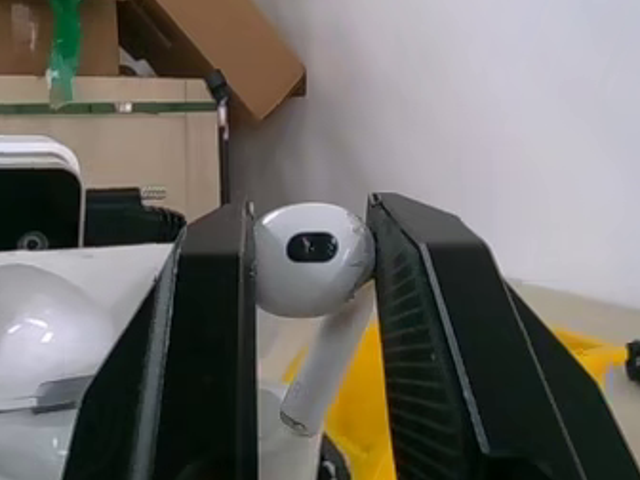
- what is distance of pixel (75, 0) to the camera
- roughly 1.147 meters
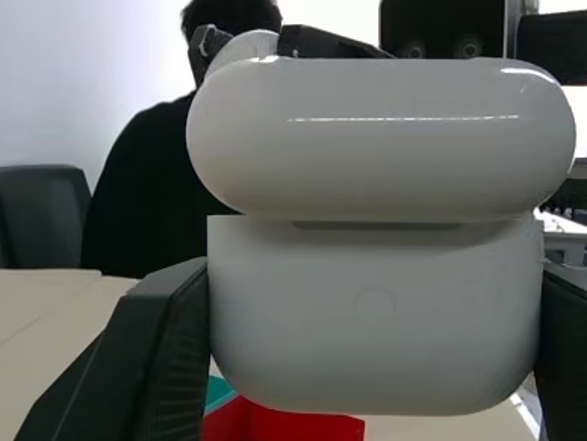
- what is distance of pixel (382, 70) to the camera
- roughly 0.079 meters
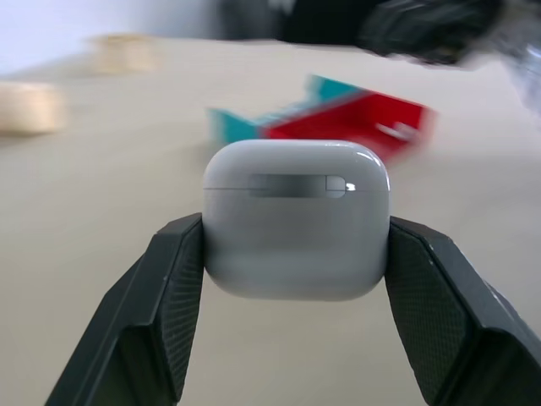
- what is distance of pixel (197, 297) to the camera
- roughly 0.088 meters
